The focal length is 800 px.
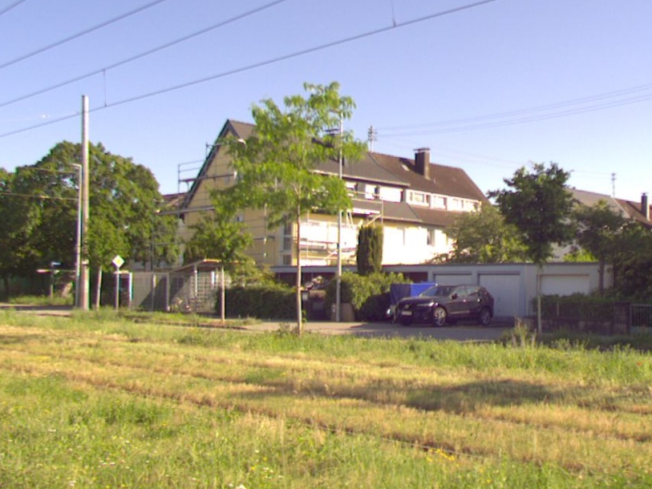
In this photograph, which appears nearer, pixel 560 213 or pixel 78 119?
pixel 560 213

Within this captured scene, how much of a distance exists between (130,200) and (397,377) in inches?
2194

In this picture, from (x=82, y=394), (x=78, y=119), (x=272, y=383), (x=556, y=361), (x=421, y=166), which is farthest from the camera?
(x=421, y=166)

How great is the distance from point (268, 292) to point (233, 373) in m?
24.0

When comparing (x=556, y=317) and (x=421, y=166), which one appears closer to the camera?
(x=556, y=317)

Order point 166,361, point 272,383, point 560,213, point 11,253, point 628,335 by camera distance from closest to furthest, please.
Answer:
point 272,383 < point 166,361 < point 560,213 < point 628,335 < point 11,253

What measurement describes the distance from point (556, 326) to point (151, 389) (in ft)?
58.0

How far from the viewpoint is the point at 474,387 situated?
11.1 metres

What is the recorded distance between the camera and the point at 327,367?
14.0 metres

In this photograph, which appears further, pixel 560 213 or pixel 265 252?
pixel 265 252

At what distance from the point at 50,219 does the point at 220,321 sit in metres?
30.6

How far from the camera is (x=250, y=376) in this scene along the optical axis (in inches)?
481

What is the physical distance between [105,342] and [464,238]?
102 feet

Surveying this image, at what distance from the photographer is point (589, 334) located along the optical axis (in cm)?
2466

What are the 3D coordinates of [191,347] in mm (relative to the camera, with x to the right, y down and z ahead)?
(-3054, 2337, 19095)

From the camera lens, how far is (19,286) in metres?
76.9

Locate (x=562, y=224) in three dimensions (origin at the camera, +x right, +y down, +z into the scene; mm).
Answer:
(6790, -573, 22294)

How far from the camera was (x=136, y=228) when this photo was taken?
231 feet

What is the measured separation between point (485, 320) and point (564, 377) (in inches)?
774

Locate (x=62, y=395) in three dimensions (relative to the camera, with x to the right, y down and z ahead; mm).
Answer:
(-3043, 1728, 9812)

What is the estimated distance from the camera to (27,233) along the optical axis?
208 ft

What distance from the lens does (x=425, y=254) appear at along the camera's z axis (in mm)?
57212

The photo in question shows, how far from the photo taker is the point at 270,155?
20.0m
